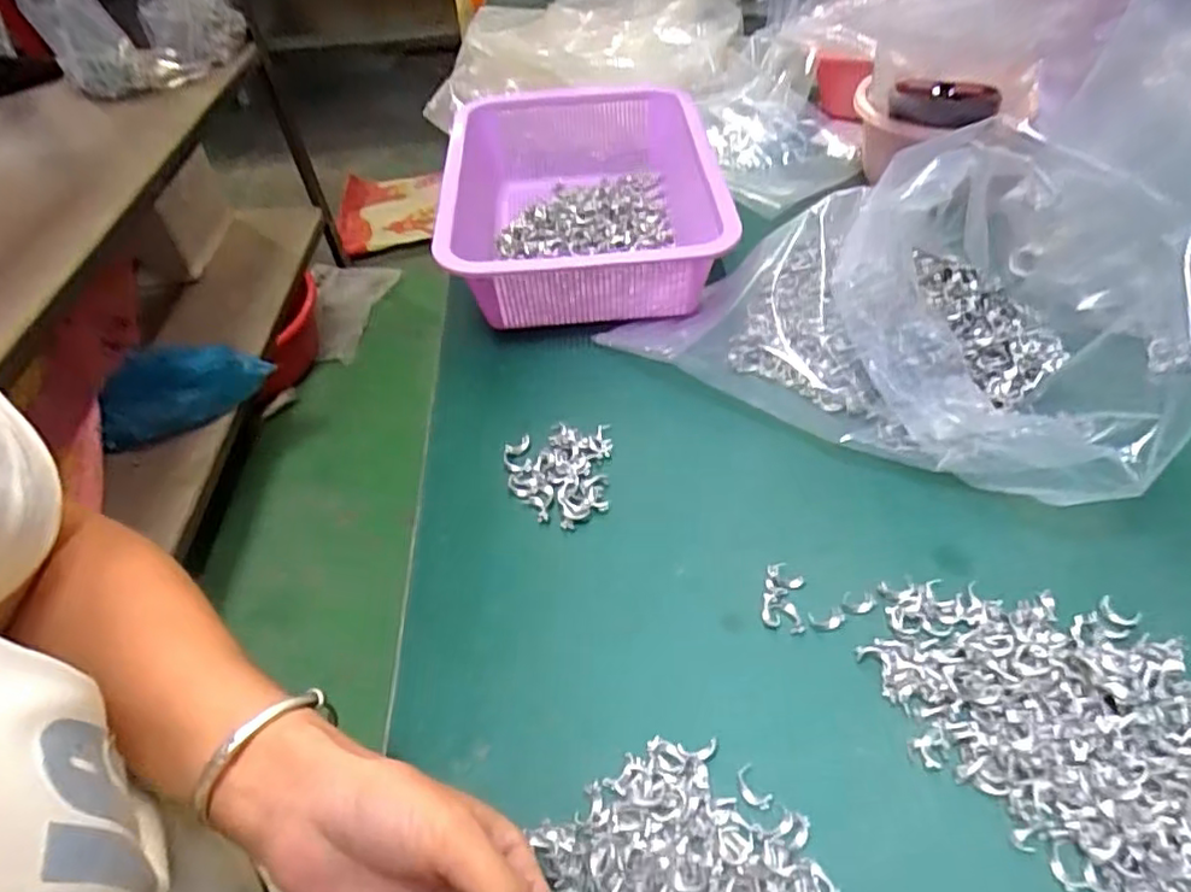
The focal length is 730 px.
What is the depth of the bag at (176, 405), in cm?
124.8
